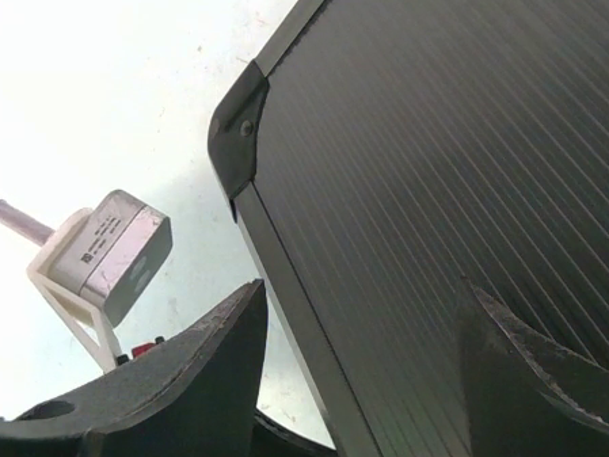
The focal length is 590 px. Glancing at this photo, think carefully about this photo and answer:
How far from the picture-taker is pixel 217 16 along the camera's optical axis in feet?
1.357

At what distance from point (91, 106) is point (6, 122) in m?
0.212

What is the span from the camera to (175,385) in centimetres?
8.6

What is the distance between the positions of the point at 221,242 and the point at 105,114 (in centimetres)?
21.0

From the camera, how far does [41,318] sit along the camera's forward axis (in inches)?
21.83

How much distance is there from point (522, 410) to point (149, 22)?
0.464 metres

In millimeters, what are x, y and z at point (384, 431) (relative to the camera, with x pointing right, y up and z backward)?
(25, -62, -176)

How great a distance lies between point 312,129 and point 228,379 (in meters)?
0.123

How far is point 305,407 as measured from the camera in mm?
309

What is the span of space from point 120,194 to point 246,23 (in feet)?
0.666

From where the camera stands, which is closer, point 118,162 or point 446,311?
point 446,311

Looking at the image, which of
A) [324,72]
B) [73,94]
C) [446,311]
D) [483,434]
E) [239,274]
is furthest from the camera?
[73,94]

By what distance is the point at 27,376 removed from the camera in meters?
0.559

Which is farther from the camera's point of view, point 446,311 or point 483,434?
point 446,311

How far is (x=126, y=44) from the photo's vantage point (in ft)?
1.649

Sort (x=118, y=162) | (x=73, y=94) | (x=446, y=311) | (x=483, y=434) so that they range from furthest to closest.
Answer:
(x=73, y=94)
(x=118, y=162)
(x=446, y=311)
(x=483, y=434)

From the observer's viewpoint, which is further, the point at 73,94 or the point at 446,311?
the point at 73,94

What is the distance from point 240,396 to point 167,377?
0.116ft

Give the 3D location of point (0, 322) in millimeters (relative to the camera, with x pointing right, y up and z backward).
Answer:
(-305, -95, -623)

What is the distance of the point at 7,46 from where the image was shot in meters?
0.724

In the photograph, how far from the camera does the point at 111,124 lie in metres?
0.503

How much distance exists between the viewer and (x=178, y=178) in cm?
42.2

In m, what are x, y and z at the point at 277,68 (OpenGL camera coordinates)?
(-0.010, 0.063, -0.233)
